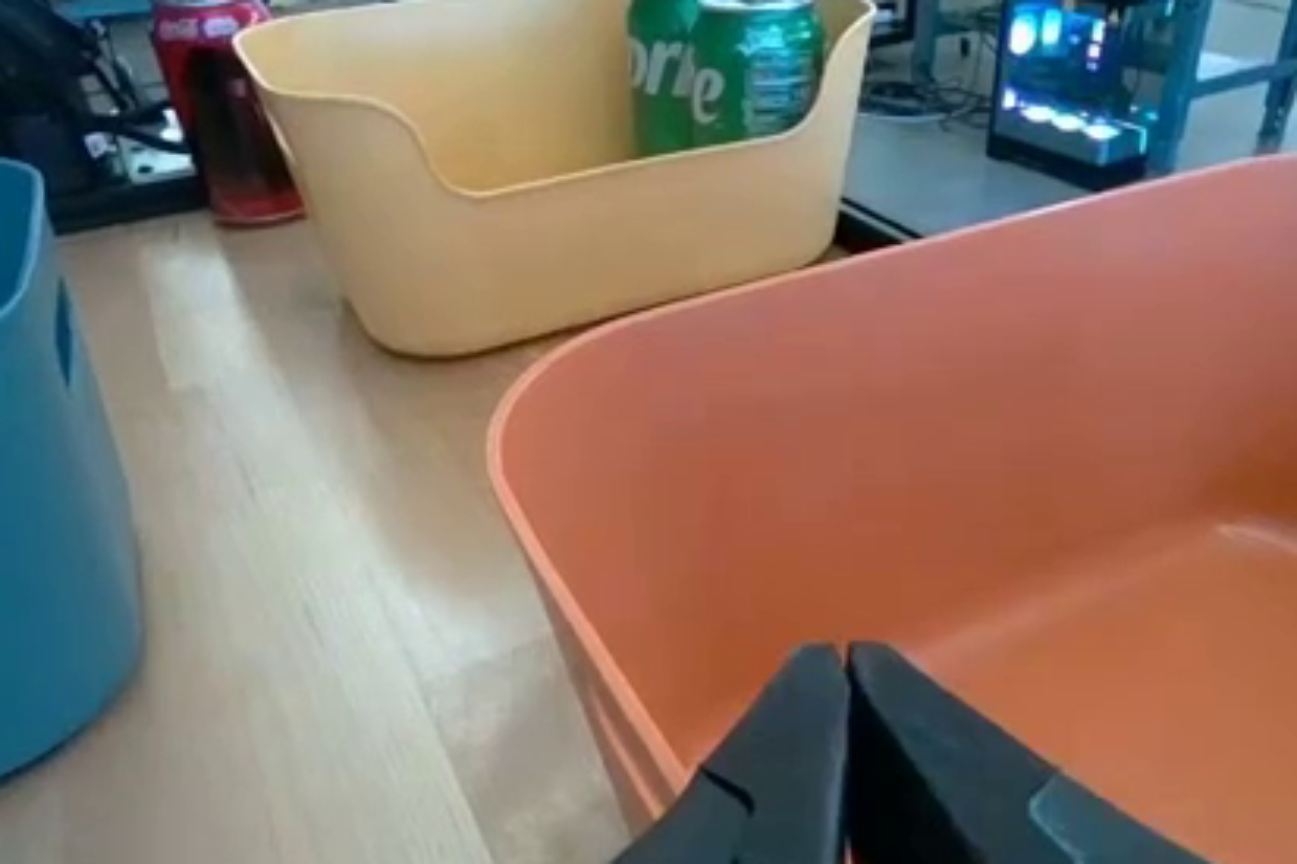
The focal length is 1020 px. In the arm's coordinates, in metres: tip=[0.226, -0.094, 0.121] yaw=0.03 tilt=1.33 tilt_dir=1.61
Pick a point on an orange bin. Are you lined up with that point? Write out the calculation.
Orange bin: pixel (1254, 567)
Where the gripper would land if lowered straight down: below the picture
Offset right in the picture: about 0.146 m
Offset up in the picture: about 0.178 m
Picture right, in the arm's axes = (cos(yaw), sin(yaw)) = (cos(0.03), sin(0.03)) = (1.000, 0.030)
Picture up, in the arm's axes = (-sin(yaw), cos(yaw)) = (-0.030, 1.000)
Move = offset right * picture right + offset up * picture up = 0.146 * (1.000, 0.030) + 0.178 * (-0.030, 1.000) = (0.141, 0.182) m
Target = tip + move = (0.226, -0.094) + (0.141, 0.182) = (0.367, 0.088) m
Distance to move = sqrt(0.141^2 + 0.182^2) = 0.230 m
Lined up (within 0.02 m)? 0.230 >= 0.02, so no
